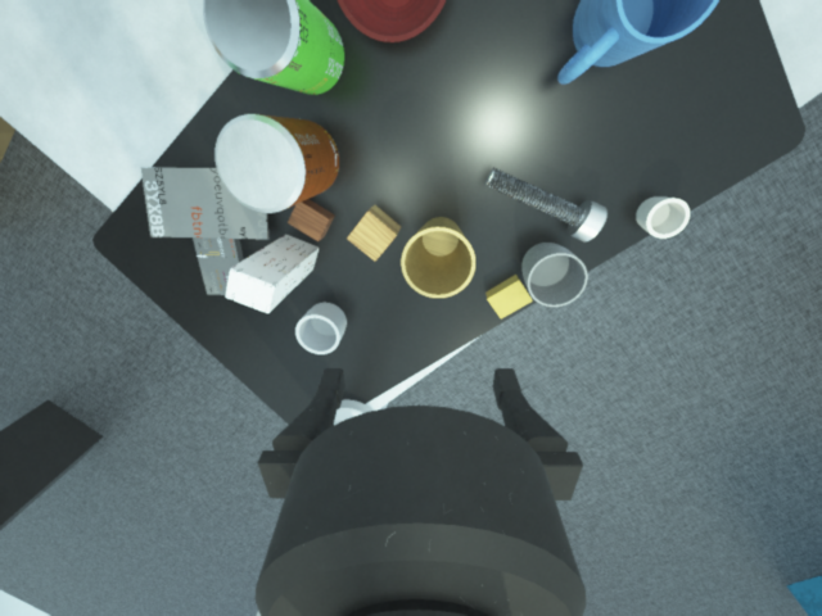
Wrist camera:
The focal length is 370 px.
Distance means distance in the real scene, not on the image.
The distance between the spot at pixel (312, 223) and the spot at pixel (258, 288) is 109 mm.
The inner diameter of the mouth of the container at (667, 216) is 31 mm.
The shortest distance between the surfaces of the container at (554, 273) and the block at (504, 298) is 5 mm.
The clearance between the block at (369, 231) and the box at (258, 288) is 49 mm.
